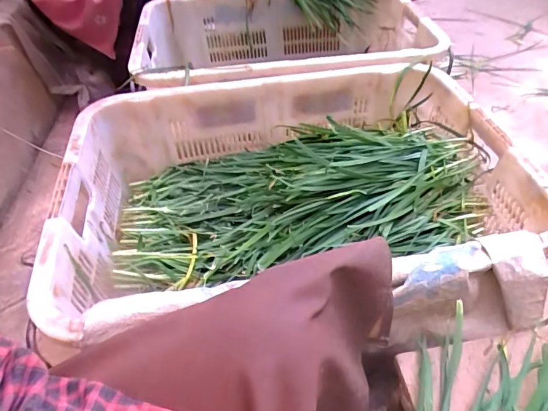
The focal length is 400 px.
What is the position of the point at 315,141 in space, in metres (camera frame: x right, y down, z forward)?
(0.086, -0.133, 0.829)

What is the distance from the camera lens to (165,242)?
0.673 meters

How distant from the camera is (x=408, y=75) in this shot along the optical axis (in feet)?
2.554

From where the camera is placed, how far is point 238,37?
3.566ft

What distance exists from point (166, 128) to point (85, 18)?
60.2 cm

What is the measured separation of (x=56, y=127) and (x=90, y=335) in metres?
1.033

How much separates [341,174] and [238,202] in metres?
0.181

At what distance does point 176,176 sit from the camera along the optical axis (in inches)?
31.07

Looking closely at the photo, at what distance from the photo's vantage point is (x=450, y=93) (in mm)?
732

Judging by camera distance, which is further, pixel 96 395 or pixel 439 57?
pixel 439 57

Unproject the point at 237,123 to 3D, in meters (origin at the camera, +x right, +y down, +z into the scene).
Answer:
(-0.071, -0.161, 0.801)

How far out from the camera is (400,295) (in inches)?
17.67

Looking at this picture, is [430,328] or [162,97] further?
[162,97]

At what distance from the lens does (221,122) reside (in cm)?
79.3

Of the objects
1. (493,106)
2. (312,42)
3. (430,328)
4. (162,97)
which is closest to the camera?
(430,328)

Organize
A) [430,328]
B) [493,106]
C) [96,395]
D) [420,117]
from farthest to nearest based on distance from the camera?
[493,106]
[420,117]
[430,328]
[96,395]

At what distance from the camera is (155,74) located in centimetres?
76.7

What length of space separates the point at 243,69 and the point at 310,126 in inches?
6.85

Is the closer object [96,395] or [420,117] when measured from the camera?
[96,395]

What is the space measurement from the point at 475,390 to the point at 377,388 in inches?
10.97

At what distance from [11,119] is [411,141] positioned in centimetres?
96.9

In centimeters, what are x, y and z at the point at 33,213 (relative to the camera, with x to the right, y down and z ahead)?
(-58.0, 1.9, 102.4)

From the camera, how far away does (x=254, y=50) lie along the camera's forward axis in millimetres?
1155
